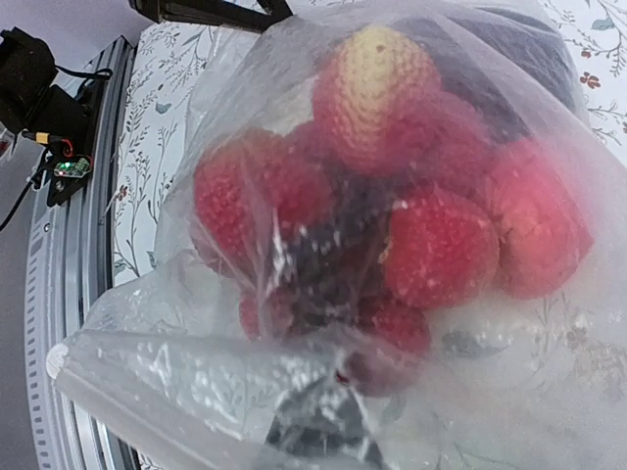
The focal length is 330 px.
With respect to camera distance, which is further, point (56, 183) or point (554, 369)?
point (56, 183)

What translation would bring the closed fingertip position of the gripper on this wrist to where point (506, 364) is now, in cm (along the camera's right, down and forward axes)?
(8.8, 1.0, 3.8)

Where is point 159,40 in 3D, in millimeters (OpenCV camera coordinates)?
(-203, -251, 353)

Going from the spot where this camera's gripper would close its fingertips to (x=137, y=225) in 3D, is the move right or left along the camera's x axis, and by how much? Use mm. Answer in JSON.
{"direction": "left", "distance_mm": 138}

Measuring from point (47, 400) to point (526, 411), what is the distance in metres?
0.351

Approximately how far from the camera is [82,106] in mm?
324

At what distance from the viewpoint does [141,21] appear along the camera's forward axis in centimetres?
41.3

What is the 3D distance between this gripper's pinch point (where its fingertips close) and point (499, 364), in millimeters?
94

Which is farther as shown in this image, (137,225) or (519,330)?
(137,225)

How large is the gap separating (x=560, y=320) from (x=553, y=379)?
0.094 feet

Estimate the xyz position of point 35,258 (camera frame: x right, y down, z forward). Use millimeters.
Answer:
(-302, 28, 272)

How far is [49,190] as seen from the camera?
29.4 centimetres

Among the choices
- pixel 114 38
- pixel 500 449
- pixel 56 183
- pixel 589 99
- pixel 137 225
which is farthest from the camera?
pixel 114 38

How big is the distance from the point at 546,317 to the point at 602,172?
0.081 meters

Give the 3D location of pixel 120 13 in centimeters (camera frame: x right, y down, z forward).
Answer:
(-30.9, -34.9, 38.6)

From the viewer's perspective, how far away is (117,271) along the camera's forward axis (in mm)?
224

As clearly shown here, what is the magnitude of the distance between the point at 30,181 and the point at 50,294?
0.670ft

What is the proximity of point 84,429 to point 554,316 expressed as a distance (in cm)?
31.7

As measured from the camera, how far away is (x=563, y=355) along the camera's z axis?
0.121 metres

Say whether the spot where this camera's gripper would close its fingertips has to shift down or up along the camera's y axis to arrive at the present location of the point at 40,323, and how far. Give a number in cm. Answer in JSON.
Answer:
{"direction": "down", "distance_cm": 3.4}

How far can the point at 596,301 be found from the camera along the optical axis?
0.400 ft

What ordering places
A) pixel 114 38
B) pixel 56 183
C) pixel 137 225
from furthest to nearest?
pixel 114 38, pixel 56 183, pixel 137 225

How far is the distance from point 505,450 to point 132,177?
1.048 feet

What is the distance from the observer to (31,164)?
0.358 metres

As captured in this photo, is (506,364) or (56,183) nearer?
(506,364)

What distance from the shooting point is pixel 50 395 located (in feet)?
0.666

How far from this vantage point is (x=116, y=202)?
9.95 inches
